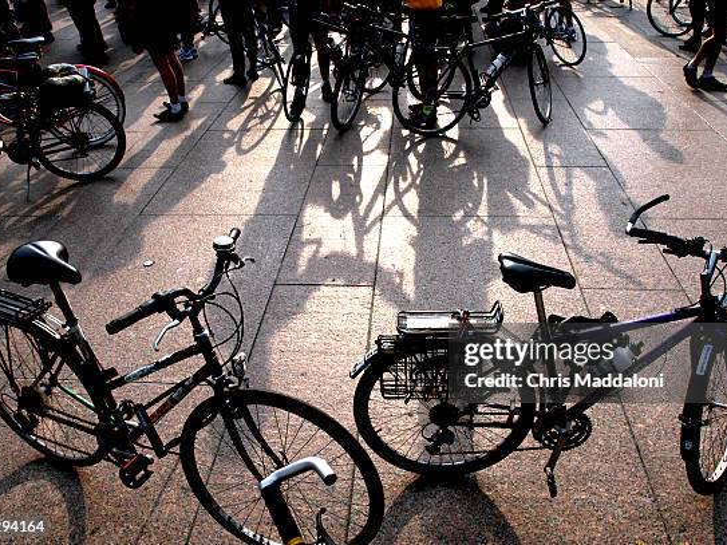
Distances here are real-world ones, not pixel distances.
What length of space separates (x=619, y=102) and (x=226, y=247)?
640 centimetres

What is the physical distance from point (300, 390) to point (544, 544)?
1.48 m

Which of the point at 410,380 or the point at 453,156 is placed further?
the point at 453,156

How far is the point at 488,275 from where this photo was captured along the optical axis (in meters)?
4.14

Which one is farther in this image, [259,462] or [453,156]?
[453,156]

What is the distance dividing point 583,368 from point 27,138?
5.26 meters

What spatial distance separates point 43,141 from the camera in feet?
18.6

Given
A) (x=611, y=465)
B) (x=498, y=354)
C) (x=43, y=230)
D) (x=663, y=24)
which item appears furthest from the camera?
(x=663, y=24)

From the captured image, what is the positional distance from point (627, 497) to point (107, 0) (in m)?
13.6

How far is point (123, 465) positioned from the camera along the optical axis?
102 inches

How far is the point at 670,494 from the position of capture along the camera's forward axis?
2.69 meters

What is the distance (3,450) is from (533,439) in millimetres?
2736

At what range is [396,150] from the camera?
6076mm

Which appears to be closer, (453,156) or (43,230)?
(43,230)

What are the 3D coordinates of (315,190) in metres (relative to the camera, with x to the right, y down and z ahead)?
(-0.44, -0.75, 5.39)

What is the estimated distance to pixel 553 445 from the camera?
2640mm

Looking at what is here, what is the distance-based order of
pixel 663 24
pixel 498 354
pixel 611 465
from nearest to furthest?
pixel 498 354 → pixel 611 465 → pixel 663 24

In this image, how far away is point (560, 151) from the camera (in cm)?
590

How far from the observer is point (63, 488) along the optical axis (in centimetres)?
286

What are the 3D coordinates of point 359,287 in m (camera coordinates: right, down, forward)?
(-0.03, 0.10, 4.12)

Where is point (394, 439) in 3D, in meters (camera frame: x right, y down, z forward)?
(0.16, 0.85, 2.97)

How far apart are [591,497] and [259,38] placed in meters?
7.61

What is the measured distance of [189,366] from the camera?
3527 millimetres
